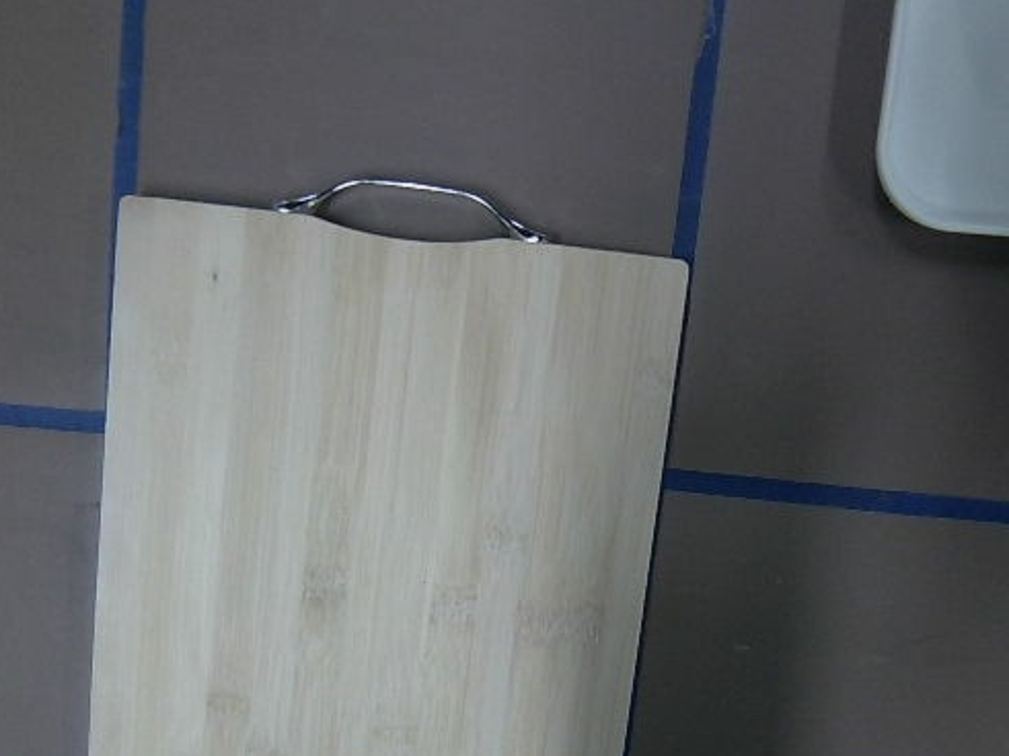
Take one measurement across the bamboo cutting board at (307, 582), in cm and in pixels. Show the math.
Real span ≈ 24.1 cm
Edge pixels: (98, 558), (637, 621)
Span in pixels = sqrt((637 - 98)^2 + (621 - 558)^2) = 543 px
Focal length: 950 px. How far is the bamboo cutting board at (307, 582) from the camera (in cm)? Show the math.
Distance from the camera = focal length * real span / span in pixels = 950 * 24.1 / 543 = 42.2 cm
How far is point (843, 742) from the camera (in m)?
0.442
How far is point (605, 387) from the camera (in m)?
0.410
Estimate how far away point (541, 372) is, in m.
0.409
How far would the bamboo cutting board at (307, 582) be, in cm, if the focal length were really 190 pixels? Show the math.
Distance from the camera = focal length * real span / span in pixels = 190 * 24.1 / 543 = 8.4 cm
